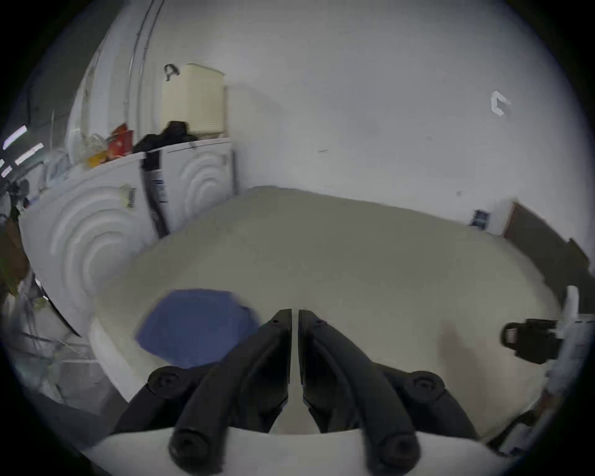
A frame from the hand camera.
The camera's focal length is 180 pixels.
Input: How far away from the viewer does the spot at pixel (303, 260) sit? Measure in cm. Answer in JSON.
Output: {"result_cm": 47}
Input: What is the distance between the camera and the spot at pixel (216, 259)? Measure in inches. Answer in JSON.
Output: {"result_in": 18}
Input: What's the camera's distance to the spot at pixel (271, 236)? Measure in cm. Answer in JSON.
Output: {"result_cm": 58}
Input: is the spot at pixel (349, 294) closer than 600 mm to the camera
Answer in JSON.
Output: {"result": true}
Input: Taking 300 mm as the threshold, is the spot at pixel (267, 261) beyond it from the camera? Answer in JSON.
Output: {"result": true}
